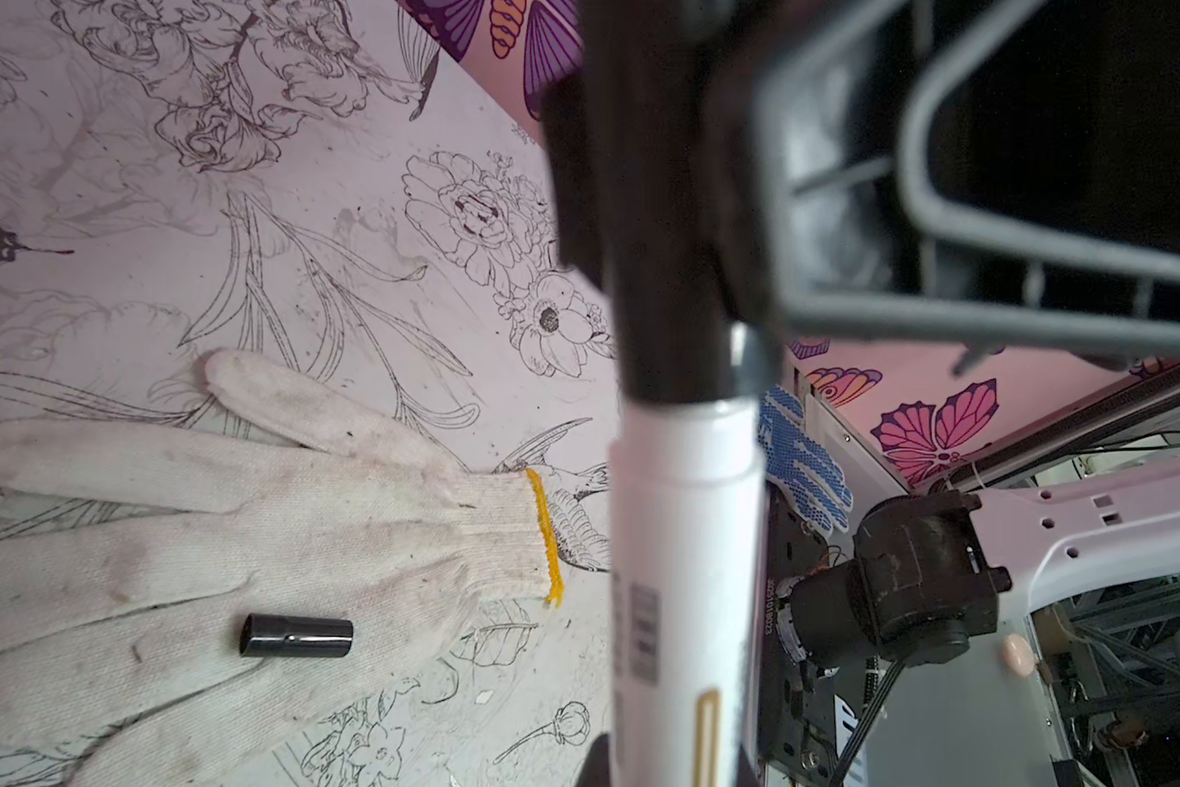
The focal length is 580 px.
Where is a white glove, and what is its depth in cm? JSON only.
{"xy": [365, 533], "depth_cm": 25.3}
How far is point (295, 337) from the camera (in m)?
0.275
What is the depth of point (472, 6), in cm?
48.3
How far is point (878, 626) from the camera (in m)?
0.352
